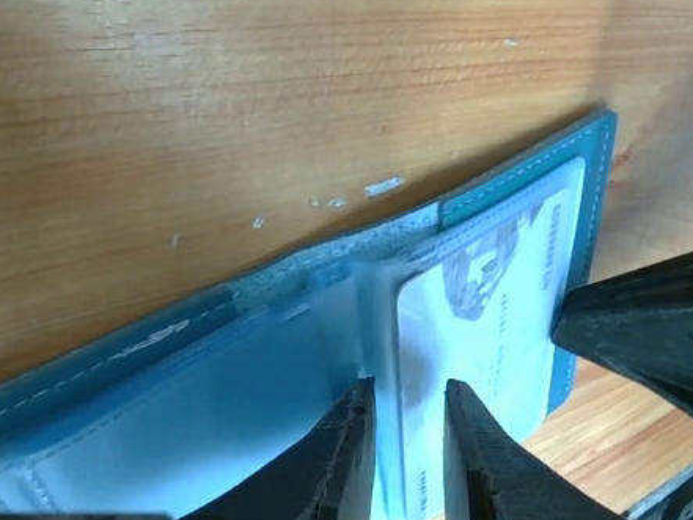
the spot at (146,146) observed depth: 10.3 cm
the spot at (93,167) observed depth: 10.0 cm
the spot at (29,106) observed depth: 9.2 cm
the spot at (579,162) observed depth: 15.5 cm
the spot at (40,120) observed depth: 9.3 cm
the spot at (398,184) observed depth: 13.5 cm
